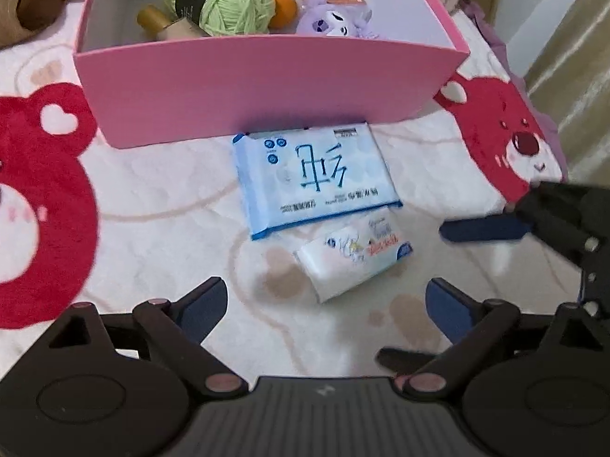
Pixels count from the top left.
The Euclidean distance from the small packet at (347, 257) to the green yarn ball at (240, 6) measures 22.2 cm.
The small packet at (347, 257) has a width of 4.2 cm.
